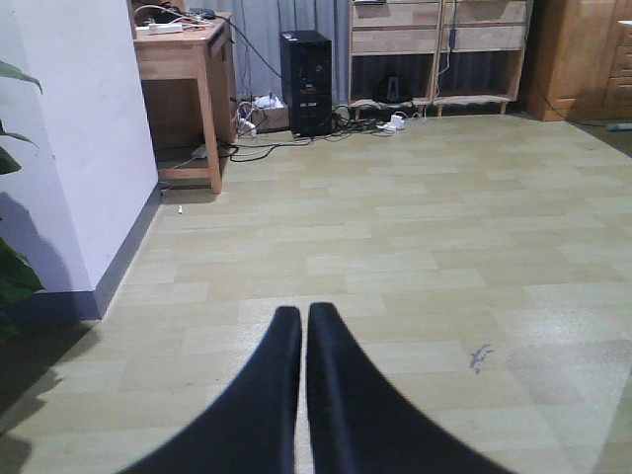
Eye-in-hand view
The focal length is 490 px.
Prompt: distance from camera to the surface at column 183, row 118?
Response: The scene depth at the surface at column 183, row 118 is 9.7 feet.

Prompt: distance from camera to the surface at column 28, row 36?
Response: The scene depth at the surface at column 28, row 36 is 3.9 feet.

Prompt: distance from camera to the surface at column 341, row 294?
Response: The scene depth at the surface at column 341, row 294 is 5.4 feet.

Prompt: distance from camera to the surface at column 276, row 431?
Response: The scene depth at the surface at column 276, row 431 is 0.2 feet.

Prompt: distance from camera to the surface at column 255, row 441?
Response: The scene depth at the surface at column 255, row 441 is 0.2 feet.

